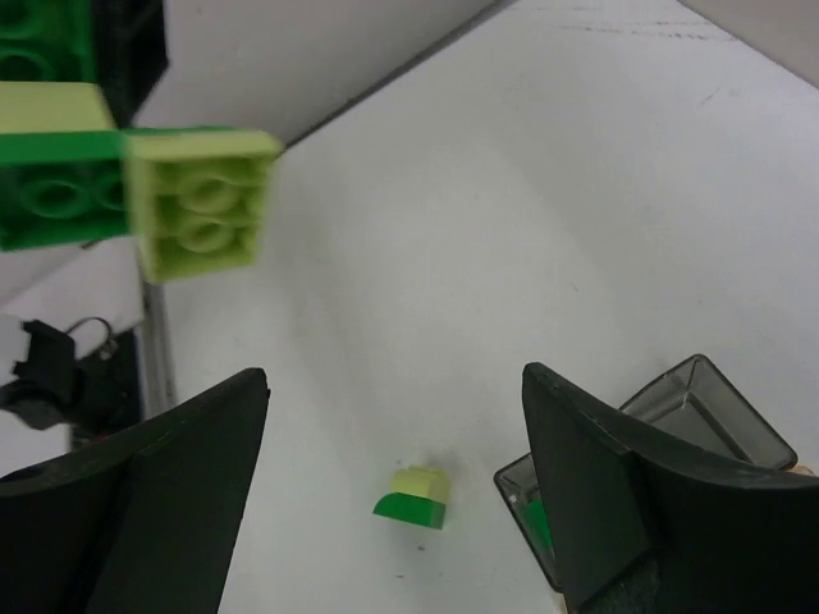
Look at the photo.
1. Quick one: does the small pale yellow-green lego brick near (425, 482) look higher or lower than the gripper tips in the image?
lower
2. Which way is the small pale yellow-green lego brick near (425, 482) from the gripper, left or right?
right
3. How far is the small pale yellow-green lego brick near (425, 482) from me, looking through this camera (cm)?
37.6
